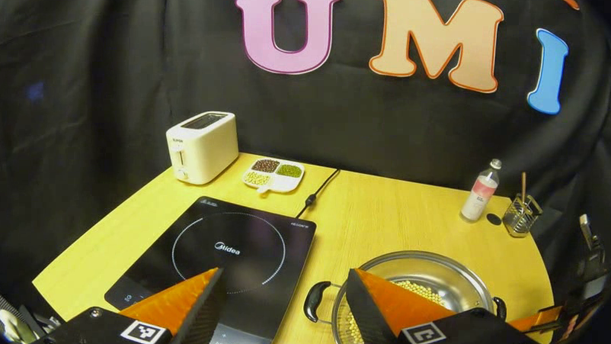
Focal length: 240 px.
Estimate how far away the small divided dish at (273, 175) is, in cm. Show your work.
Physical size ≈ 15.2 cm
Edge pixels: (247, 172), (301, 180)
Size in pixels = √((301 - 247)² + (180 - 172)²) = 55 px
Distance = focal length · physical size / size in pixels = 240 · 15.2 / 55 = 66.3 cm
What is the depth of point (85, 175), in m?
0.56
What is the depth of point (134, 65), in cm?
58.6
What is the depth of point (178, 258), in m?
0.34
